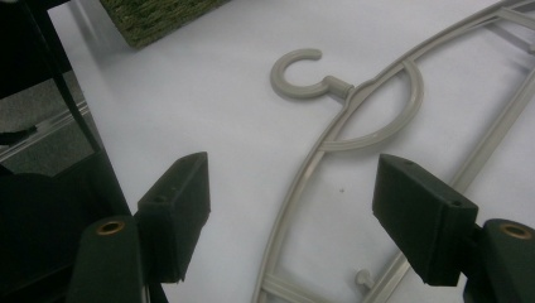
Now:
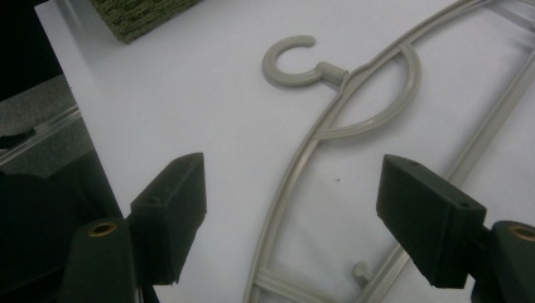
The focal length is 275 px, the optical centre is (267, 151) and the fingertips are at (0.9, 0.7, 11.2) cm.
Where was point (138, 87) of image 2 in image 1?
[148, 93]
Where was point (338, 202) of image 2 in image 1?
[343, 212]
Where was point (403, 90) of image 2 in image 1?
[406, 105]
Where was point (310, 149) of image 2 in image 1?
[316, 160]
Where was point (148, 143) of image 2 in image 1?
[157, 146]
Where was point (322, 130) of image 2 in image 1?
[328, 142]
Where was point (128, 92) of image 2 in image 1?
[138, 97]
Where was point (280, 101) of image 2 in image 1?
[287, 112]
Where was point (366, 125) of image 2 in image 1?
[371, 139]
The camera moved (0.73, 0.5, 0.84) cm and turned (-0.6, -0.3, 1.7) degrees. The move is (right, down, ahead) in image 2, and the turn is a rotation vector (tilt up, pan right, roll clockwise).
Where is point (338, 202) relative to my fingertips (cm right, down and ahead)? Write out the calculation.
In image 1: (343, 212)
Lens distortion: small
Corrected for the turn = (343, 212) rotated by (0.6, 0.3, -1.7) degrees = (346, 207)
Parallax in x = 346 − 338 = 8 px, too small to triangulate
Estimated depth ≈ 18.2 cm
Right of the camera = (x − centre x) × depth ÷ focal length = (338 − 267) × 18.2 ÷ 275 = 4.7 cm
Down from the camera = (y − centre y) × depth ÷ focal length = (202 − 151) × 18.2 ÷ 275 = 3.4 cm
Offset = (right, down, depth) − fingertips = (4.7, 3.4, 18.2) − (0.9, 0.7, 11.2) = (3.8, 2.7, 7.0) cm
If I closed now, would that point be between the fingertips? no
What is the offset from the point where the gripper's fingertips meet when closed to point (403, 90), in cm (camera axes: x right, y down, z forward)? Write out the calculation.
In image 1: (406, 105)
Lens distortion: small
Corrected for the turn = (406, 105) rotated by (0.6, 0.3, -1.7) degrees = (407, 98)
Parallax in y = 98 − 90 = 8 px, too small to triangulate
Estimated depth ≈ 20.8 cm
Right of the camera = (x − centre x) × depth ÷ focal length = (403 − 267) × 20.8 ÷ 275 = 10.3 cm
Down from the camera = (y − centre y) × depth ÷ focal length = (90 − 151) × 20.8 ÷ 275 = -4.6 cm
Offset = (right, down, depth) − fingertips = (10.3, -4.6, 20.8) − (0.9, 0.7, 11.2) = (9.4, -5.3, 9.6) cm
If I closed now, would that point be between the fingertips? no
